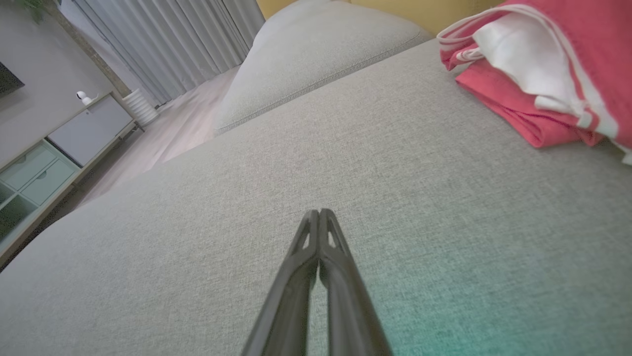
The distance from the surface at (370, 280) to the surface at (270, 102) is 49.6 centimeters.
Along the camera's viewing axis, the low cabinet seen at (55, 163) is 173.2 centimeters out.
Going straight from the low cabinet seen at (55, 163) to the garment seen at (543, 74) covers 263.4 centimeters.
Between the surface at (122, 334) and the garment seen at (543, 74), the one that lies farther from the camera is the surface at (122, 334).
